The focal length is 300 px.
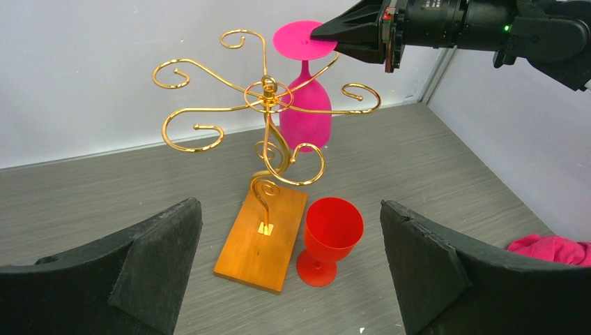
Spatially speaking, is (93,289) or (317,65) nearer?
(93,289)

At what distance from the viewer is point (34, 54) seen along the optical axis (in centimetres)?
50.6

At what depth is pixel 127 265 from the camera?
0.084m

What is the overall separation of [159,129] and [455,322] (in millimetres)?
734

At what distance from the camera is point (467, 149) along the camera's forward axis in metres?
0.822

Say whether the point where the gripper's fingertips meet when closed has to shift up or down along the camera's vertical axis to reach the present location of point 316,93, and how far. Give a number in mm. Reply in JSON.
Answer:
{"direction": "up", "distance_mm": 119}

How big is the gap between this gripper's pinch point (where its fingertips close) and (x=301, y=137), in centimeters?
29.7

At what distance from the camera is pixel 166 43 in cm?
57.4

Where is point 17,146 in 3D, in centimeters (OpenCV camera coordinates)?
(-56.6, -4.7, 60.7)

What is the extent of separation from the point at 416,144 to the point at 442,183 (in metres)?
0.136

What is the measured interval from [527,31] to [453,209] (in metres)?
0.497

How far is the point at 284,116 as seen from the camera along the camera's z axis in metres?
0.437

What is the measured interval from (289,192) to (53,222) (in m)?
0.446

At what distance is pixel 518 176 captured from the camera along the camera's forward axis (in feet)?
2.441

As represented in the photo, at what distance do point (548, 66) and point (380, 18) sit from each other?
15.7 centimetres

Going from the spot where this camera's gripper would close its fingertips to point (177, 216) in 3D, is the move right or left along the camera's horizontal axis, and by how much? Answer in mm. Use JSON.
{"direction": "left", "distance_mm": 45}

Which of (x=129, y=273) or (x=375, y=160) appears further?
(x=375, y=160)

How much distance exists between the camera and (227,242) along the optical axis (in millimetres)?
543

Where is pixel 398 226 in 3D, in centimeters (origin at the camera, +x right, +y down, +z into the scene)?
(4.2, 2.3, 12.2)

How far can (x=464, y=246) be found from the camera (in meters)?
0.085

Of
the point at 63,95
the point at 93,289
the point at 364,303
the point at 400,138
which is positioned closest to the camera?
the point at 93,289

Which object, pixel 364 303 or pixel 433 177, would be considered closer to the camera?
pixel 364 303

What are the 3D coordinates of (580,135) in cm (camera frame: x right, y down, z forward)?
(59.1, -7.0, 61.6)

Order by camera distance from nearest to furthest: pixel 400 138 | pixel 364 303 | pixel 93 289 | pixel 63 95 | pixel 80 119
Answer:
pixel 93 289
pixel 364 303
pixel 63 95
pixel 80 119
pixel 400 138

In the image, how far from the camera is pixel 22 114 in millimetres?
568

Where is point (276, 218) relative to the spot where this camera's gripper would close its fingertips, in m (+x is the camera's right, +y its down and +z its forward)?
(-0.034, 0.078, 0.438)

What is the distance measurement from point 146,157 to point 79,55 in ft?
0.769
